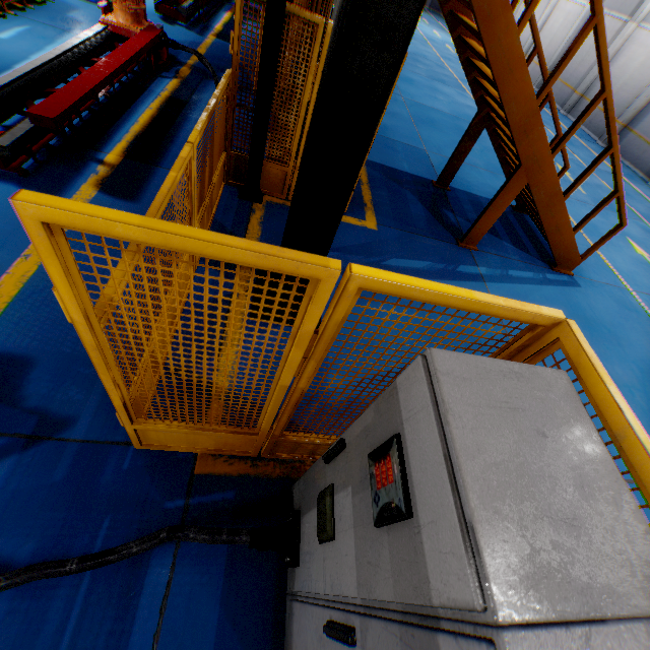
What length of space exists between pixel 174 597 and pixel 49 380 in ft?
6.40

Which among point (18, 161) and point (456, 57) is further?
point (456, 57)

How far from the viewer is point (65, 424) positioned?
255cm

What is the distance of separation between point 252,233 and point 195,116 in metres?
3.33

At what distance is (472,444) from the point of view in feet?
3.02

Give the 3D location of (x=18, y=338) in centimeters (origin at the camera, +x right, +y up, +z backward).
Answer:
(-267, -12, -283)

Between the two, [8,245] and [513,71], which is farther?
[513,71]

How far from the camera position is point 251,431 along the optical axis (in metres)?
2.39

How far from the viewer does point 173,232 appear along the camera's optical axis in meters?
1.00

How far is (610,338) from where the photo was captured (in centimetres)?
566

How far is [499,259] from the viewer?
20.3ft

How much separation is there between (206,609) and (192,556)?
0.33 meters

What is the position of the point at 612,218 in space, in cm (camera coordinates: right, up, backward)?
(861, 317, -972)

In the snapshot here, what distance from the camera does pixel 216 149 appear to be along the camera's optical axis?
158 inches

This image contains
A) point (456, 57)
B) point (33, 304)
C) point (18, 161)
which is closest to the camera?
point (33, 304)

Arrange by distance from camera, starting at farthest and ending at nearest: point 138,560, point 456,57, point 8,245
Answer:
point 456,57 → point 8,245 → point 138,560

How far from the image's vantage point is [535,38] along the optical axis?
5.38 metres

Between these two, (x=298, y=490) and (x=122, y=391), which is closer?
(x=122, y=391)

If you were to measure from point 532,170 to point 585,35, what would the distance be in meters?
1.58

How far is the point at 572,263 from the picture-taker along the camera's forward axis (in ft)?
21.3

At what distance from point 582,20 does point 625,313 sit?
890 inches

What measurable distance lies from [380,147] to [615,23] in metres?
19.7

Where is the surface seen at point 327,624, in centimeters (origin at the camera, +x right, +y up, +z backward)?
(1, -129, -140)
